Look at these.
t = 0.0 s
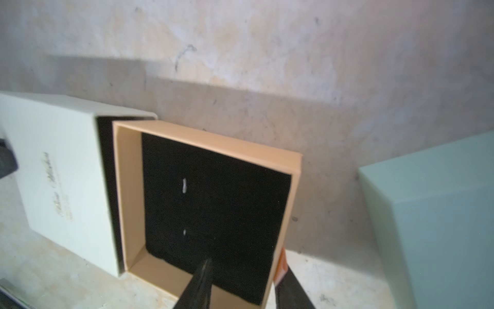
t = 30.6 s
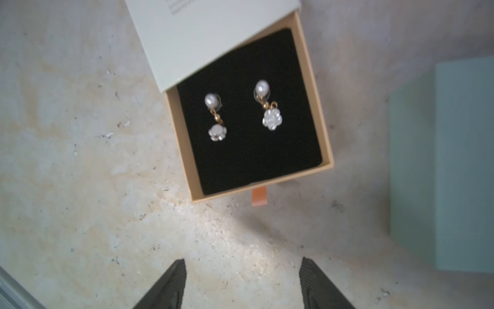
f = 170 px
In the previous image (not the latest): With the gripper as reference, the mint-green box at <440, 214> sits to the right.
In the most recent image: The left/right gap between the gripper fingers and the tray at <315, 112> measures four centimetres right.
